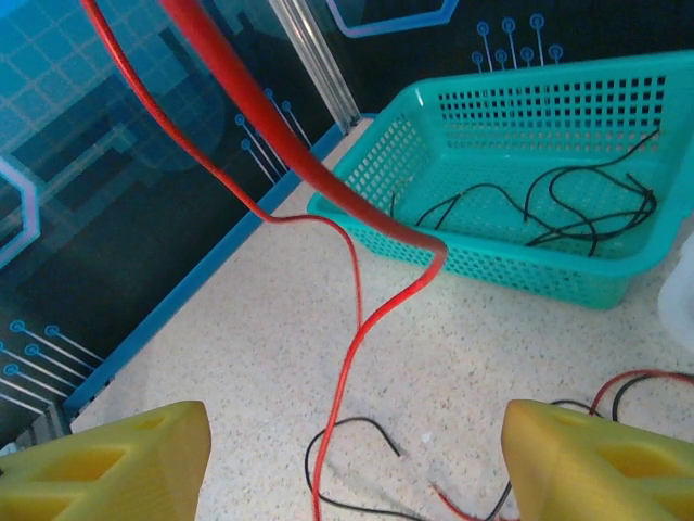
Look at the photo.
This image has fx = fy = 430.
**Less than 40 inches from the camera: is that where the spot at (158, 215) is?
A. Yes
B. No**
A.

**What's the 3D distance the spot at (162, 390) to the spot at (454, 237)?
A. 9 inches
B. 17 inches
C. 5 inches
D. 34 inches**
B.

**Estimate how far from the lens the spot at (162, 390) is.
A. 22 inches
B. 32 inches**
A.

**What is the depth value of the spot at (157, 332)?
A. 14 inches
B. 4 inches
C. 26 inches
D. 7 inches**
C.

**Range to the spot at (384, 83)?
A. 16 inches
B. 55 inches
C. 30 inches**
C.

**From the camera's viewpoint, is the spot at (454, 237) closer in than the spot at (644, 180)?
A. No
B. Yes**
B.

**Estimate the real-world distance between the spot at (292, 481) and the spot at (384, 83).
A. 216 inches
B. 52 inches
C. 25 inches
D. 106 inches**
C.

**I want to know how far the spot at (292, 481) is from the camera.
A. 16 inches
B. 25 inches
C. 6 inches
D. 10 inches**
A.

